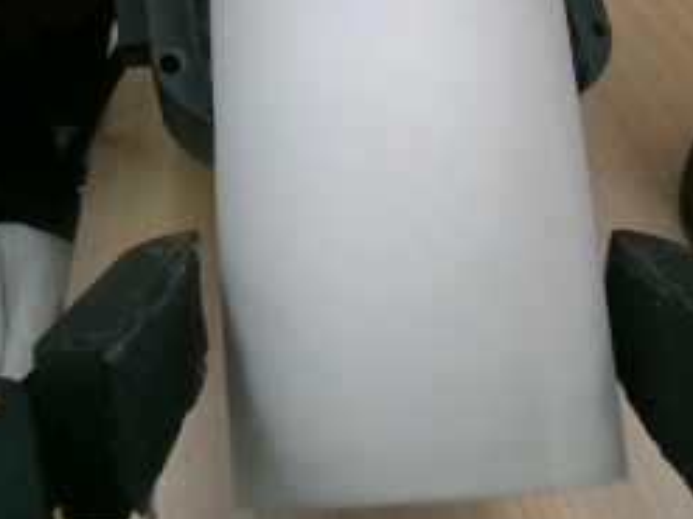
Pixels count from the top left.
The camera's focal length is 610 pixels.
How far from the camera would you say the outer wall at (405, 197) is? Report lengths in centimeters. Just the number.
7.9
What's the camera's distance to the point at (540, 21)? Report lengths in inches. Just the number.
3.5
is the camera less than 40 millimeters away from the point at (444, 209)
no
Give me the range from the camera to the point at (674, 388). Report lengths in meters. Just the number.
0.079
